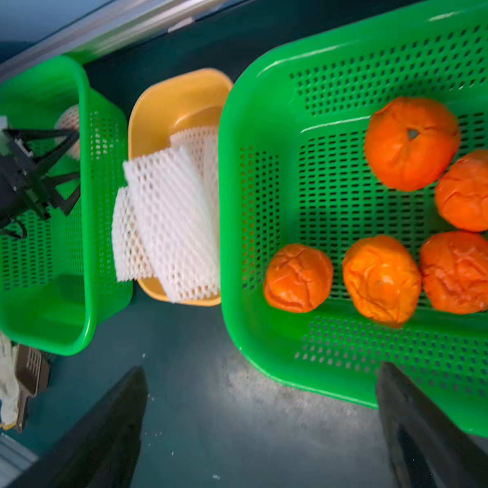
**Would the orange at pixel (484, 188) be in the half of this photo touching the neighbouring image if the neighbour went on the right?**
yes

**Which way should the gripper move sideways to back away from the orange at pixel (484, 188), right or left, from the camera's view?**
left

